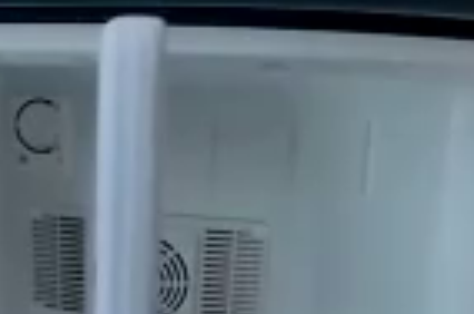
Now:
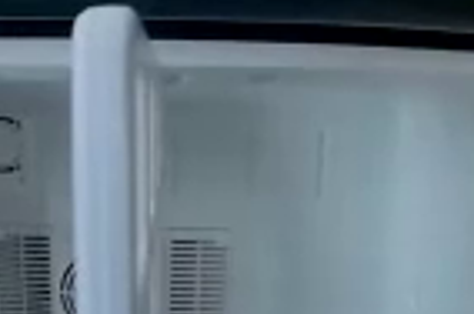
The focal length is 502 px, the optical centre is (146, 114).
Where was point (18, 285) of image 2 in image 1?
[53, 266]
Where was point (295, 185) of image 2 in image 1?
[338, 178]
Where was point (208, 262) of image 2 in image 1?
[243, 254]
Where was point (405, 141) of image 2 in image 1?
[458, 137]
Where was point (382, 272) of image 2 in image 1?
[427, 274]
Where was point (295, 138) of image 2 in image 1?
[340, 129]
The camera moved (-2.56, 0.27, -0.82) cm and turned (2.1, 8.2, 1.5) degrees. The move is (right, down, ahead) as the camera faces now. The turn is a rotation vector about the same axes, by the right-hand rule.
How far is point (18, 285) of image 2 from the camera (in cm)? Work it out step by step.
Same point in image 1: (53, 266)
Lens distortion: too large to triangulate
Depth ≈ 41.0 cm
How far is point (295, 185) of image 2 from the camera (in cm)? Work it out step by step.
Same point in image 1: (338, 178)
Lens distortion: too large to triangulate
Depth ≈ 39.5 cm
